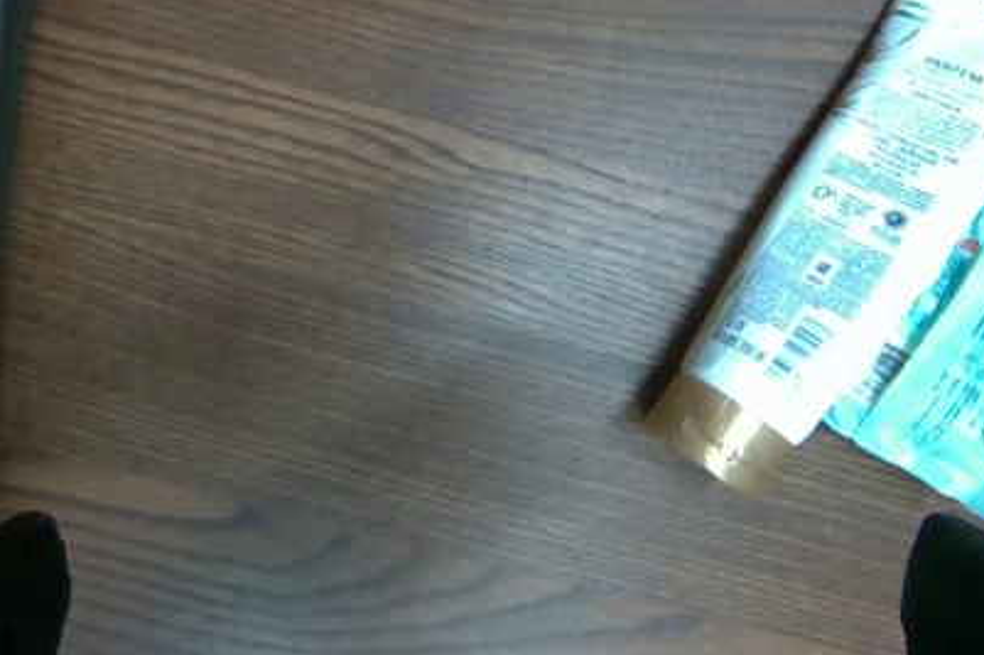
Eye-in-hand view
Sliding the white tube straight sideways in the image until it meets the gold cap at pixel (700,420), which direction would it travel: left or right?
left
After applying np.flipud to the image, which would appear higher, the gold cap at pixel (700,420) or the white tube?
the gold cap
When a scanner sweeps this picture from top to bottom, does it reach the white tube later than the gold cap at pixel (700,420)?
no
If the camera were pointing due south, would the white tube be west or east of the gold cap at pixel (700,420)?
west
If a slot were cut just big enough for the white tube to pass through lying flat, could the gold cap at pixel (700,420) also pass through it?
yes
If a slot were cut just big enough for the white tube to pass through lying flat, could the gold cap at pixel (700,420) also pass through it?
yes
